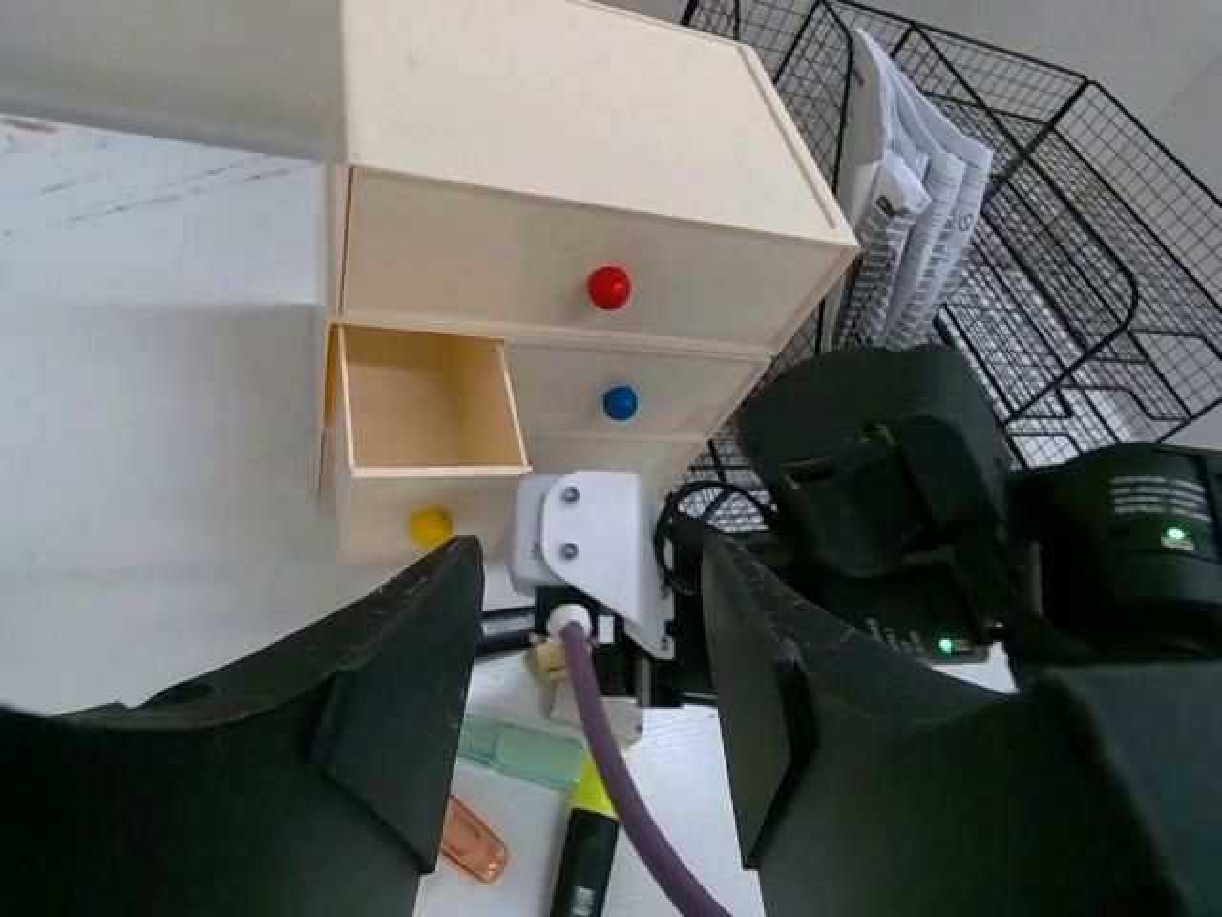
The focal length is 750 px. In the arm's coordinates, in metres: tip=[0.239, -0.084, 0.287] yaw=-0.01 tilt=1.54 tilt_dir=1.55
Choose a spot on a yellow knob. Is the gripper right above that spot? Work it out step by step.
Yellow knob: at (430, 526)
Spot straight below the gripper: (406, 832)
Gap right in the picture ≈ -0.021 m, ignoring height (the point only appears right of the landing spot because of the viewpoint)
Gap up in the picture ≈ 0.097 m
Picture right, in the arm's axes = (cos(yaw), sin(yaw)) = (cos(-0.01), sin(-0.01)) = (1.000, -0.010)
Picture up, in the arm's axes = (-sin(yaw), cos(yaw)) = (0.010, 1.000)
Move = gap right × picture right + gap up × picture up = -0.021 × (1.000, -0.010) + 0.097 × (0.010, 1.000) = (-0.020, 0.097) m
Goal = tip + move = (0.239, -0.084) + (-0.020, 0.097) = (0.219, 0.013) m
Length of the move = √((-0.020)² + 0.097²) = 0.099 m
Lined up (within 0.02 m)? 0.099 ≥ 0.02, so no
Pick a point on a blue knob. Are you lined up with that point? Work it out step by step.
Blue knob: at (621, 402)
Spot straight below the gripper: (406, 832)
Gap right in the picture ≈ 0.066 m
Gap up in the picture ≈ 0.194 m
Picture right, in the arm's axes = (cos(yaw), sin(yaw)) = (cos(-0.01), sin(-0.01)) = (1.000, -0.010)
Picture up, in the arm's axes = (-sin(yaw), cos(yaw)) = (0.010, 1.000)
Move = gap right × picture right + gap up × picture up = 0.066 × (1.000, -0.010) + 0.194 × (0.010, 1.000) = (0.068, 0.193) m
Goal = tip + move = (0.239, -0.084) + (0.068, 0.193) = (0.307, 0.109) m
Length of the move = √(0.068² + 0.193²) = 0.205 m
Lined up (within 0.02 m)? 0.205 ≥ 0.02, so no
